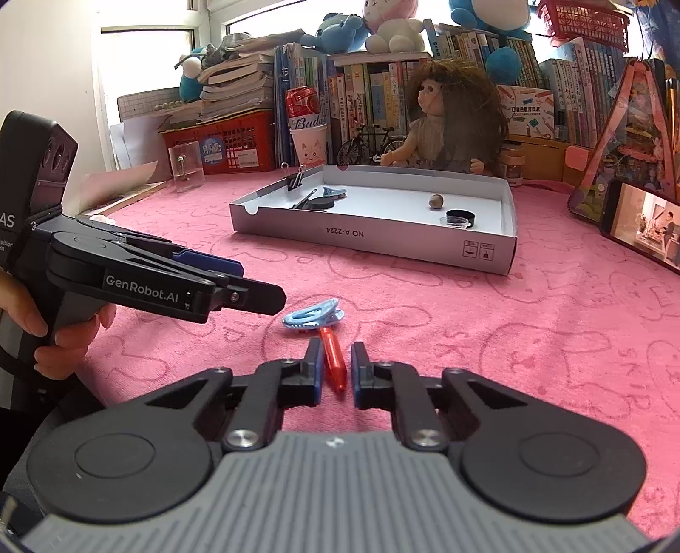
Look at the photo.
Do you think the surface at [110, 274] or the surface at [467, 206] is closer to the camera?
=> In the comparison between the surface at [110, 274] and the surface at [467, 206], the closer to the camera is the surface at [110, 274].
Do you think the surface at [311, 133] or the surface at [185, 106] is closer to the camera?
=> In the comparison between the surface at [311, 133] and the surface at [185, 106], the closer to the camera is the surface at [311, 133].
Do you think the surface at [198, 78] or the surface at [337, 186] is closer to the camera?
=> In the comparison between the surface at [198, 78] and the surface at [337, 186], the closer to the camera is the surface at [337, 186].
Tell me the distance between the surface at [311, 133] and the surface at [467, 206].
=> In the real scene, the surface at [311, 133] and the surface at [467, 206] are separated by 13.9 in, point to point.
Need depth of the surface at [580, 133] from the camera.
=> The depth at the surface at [580, 133] is 16.9 in.
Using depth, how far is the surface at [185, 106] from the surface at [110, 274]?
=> Measured point to point, the surface at [185, 106] and the surface at [110, 274] are 31.2 in apart.
